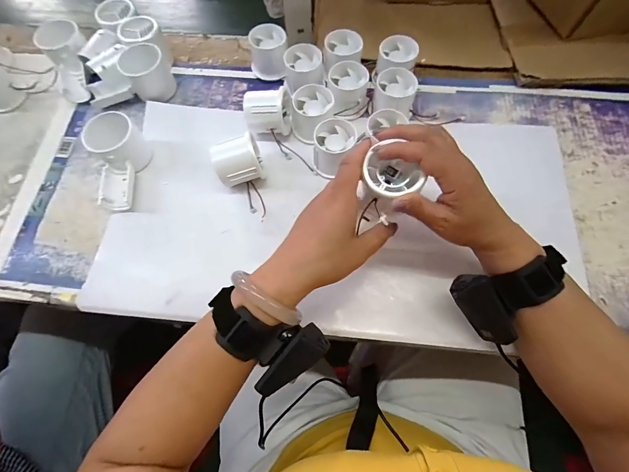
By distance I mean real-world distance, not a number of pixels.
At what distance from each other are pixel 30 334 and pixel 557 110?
33.65 inches

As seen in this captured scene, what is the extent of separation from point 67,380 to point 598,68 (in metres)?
0.969

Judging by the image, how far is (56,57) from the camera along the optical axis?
44.9 cm

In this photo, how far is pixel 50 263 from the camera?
1.245 ft

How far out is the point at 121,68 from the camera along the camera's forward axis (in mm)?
419

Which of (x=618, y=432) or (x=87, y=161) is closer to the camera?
(x=618, y=432)

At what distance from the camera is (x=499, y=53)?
0.479 metres

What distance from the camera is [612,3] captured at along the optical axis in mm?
445

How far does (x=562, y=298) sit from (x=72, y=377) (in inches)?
25.46

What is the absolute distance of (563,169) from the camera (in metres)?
0.404

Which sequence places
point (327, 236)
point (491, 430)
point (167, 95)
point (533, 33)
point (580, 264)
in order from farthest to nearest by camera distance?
point (533, 33)
point (167, 95)
point (491, 430)
point (580, 264)
point (327, 236)

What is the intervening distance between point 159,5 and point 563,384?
0.782 meters

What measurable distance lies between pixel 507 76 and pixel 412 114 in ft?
0.506

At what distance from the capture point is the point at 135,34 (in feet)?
1.455

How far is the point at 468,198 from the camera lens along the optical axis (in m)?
0.270

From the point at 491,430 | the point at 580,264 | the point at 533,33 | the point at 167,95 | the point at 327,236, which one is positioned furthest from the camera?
the point at 533,33

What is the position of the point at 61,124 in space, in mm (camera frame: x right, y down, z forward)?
(-361, -159, 457)

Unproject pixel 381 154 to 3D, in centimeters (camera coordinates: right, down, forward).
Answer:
(5.8, -7.2, 28.0)

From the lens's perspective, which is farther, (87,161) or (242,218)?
(87,161)

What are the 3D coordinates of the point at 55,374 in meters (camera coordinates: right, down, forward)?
(-0.394, 0.211, 0.486)

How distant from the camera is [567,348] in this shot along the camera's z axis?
0.289 m

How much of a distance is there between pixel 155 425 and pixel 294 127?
36.0 centimetres

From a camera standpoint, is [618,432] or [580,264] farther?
[580,264]
